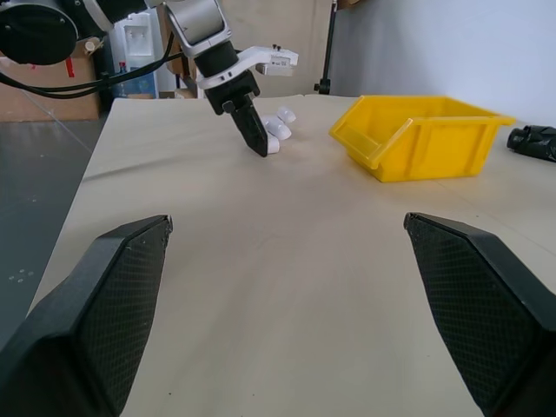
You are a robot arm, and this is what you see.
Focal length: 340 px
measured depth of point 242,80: 39.7 cm.
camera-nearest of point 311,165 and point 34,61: Point 34,61.
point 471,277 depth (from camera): 7.1 cm.
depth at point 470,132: 40.3 cm.
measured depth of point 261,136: 43.2 cm.
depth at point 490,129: 40.4 cm.
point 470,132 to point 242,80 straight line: 27.5 cm.
